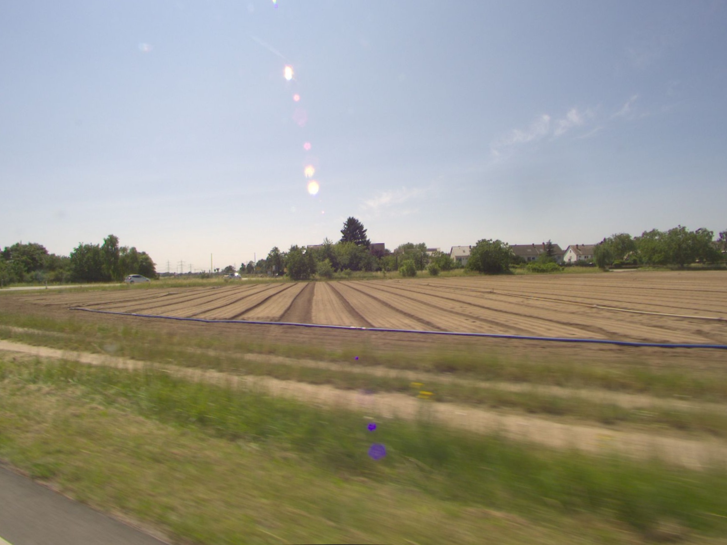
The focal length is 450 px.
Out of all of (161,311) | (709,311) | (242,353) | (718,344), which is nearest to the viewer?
(242,353)

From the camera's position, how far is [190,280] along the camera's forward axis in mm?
74618

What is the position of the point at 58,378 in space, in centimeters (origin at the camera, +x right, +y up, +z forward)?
(-468, -157, 654)

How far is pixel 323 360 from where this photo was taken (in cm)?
879

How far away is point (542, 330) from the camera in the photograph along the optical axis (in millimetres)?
12585

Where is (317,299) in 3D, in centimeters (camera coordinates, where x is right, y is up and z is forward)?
(-291, -167, 2797)

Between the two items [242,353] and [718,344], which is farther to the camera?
[718,344]

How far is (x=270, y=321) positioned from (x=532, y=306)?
40.7 feet

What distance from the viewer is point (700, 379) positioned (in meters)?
6.27

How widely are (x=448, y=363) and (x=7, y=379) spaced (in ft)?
23.9

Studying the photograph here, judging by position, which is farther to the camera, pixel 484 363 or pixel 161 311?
pixel 161 311

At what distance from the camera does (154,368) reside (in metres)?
5.99

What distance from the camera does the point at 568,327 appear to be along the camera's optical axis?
1323 cm

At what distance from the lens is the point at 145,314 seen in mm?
19322

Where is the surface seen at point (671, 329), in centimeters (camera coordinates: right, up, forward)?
(856, -153, 1298)

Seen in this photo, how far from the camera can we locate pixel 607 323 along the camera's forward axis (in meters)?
14.2

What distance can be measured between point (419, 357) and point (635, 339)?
652cm

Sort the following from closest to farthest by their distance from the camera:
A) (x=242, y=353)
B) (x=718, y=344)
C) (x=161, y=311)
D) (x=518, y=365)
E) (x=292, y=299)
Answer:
(x=518, y=365)
(x=242, y=353)
(x=718, y=344)
(x=161, y=311)
(x=292, y=299)

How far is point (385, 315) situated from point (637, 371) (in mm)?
11770

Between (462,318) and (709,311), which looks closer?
(462,318)

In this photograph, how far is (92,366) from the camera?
762 centimetres

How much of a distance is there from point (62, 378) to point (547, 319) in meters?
14.1

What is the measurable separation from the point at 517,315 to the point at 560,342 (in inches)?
263
